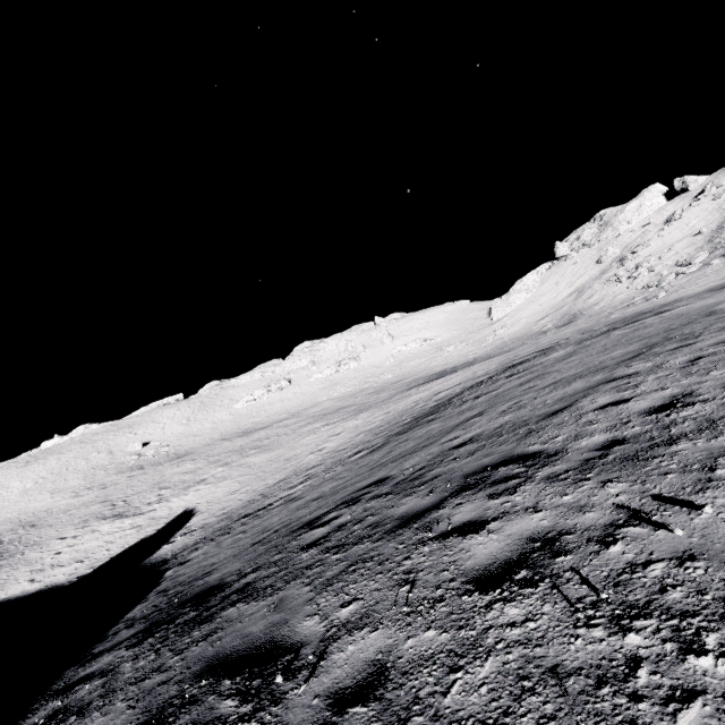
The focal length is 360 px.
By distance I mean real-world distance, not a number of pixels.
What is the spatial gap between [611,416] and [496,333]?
5865 cm

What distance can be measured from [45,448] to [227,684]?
97190 mm

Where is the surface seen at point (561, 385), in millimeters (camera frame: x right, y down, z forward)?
(5429, 634, 9898)

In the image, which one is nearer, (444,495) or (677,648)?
(677,648)

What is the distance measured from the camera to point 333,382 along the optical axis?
7262 centimetres

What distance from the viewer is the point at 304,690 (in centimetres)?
261

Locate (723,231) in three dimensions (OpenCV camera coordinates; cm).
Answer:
(3820, -1385, 3838)

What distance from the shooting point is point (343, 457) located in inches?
804

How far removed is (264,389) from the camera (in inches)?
2950

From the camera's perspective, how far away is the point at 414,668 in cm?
239

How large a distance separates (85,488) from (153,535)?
3168cm

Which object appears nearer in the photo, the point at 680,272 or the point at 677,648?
the point at 677,648

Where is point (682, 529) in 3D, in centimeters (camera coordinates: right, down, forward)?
(212, 111, 240)

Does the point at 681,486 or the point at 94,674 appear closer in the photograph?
the point at 681,486

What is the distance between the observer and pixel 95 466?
56312 mm

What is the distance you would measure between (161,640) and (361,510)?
3446 millimetres

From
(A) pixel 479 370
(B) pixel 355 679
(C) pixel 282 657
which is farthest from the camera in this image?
(A) pixel 479 370

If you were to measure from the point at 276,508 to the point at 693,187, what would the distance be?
7037cm

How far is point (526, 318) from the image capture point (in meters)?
60.3

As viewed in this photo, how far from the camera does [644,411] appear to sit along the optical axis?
5.43 m

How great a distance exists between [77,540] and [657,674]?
134 ft

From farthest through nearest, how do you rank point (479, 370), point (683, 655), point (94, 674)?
point (479, 370), point (94, 674), point (683, 655)

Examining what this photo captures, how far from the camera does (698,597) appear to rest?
204 cm
